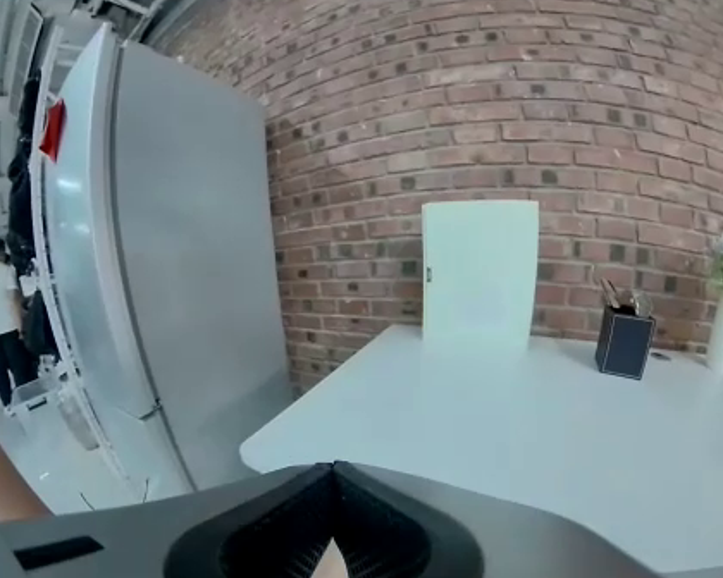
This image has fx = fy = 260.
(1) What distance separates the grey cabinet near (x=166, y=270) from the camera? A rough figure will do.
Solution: approx. 47 centimeters
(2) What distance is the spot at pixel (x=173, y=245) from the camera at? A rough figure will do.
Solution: approx. 49 centimeters
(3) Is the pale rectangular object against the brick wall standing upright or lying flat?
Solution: Standing upright.
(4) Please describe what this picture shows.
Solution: The picture shows a white table against a brick wall, with a pale box-like object and a dark holder on it, a tall grey appliance to the left, and part of a gripper in the foreground.
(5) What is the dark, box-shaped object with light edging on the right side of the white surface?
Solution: It is a desktop holder containing several slender items.
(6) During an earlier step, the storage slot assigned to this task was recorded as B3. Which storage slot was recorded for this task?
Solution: The recorded storage slot was B3.
